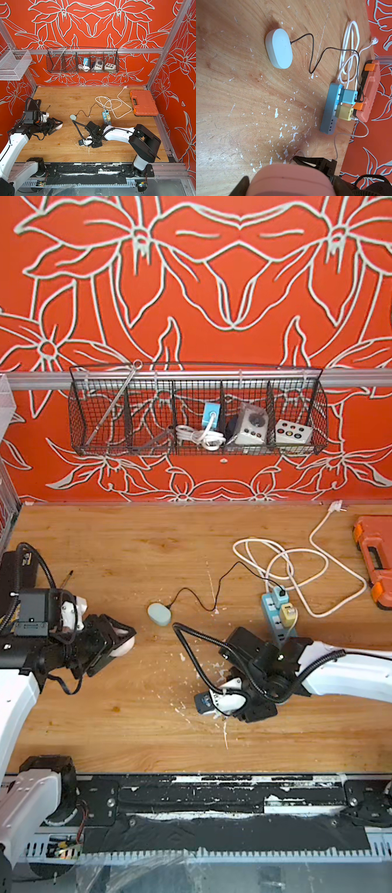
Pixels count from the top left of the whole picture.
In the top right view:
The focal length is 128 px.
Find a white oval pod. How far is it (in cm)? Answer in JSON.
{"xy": [279, 46], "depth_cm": 20.9}
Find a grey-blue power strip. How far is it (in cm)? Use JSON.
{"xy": [327, 114], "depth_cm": 41.7}
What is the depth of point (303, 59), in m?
0.295
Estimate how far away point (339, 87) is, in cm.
40.5
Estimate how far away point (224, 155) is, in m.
0.205
